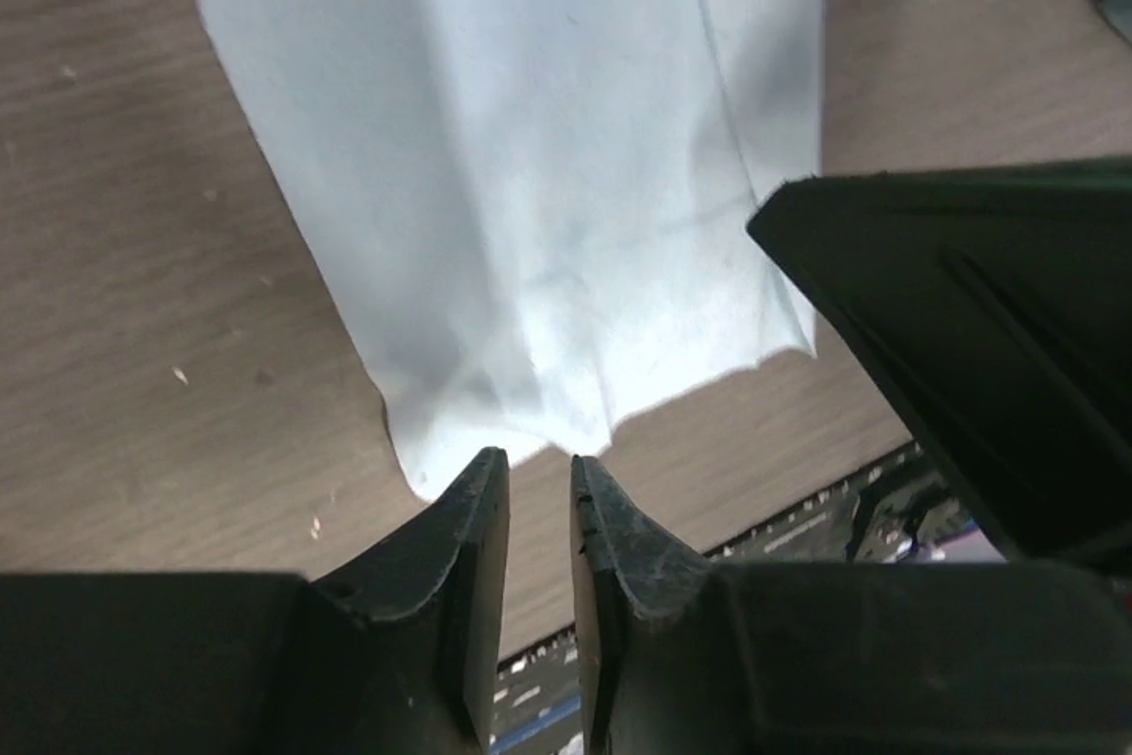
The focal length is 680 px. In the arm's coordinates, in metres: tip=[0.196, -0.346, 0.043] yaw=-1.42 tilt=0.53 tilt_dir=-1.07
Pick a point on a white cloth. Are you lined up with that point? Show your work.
White cloth: at (530, 150)
Going straight down, the gripper lands at: (485, 395)
Error right in the picture: about 0.012 m
Error up in the picture: about 0.060 m
Picture right, in the arm's axes = (cos(yaw), sin(yaw)) = (cos(-1.42), sin(-1.42)) = (0.150, -0.989)
Picture up, in the arm's axes = (-sin(yaw), cos(yaw)) = (0.989, 0.150)
Move = error right * picture right + error up * picture up = 0.012 * (0.150, -0.989) + 0.060 * (0.989, 0.150) = (0.061, -0.003) m
Target = tip + move = (0.196, -0.346) + (0.061, -0.003) = (0.257, -0.349) m
Distance to move = sqrt(0.061^2 + (-0.003)^2) = 0.061 m
Lined up (within 0.02 m)? 0.061 >= 0.02, so no
